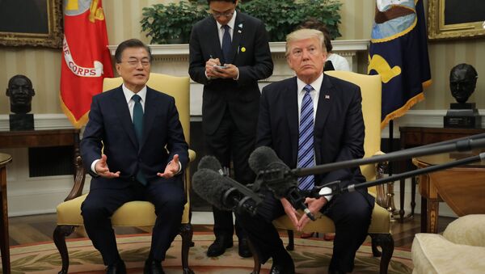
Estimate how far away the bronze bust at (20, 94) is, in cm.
488.7
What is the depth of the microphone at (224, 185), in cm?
101.3
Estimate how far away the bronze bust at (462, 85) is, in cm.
435.9
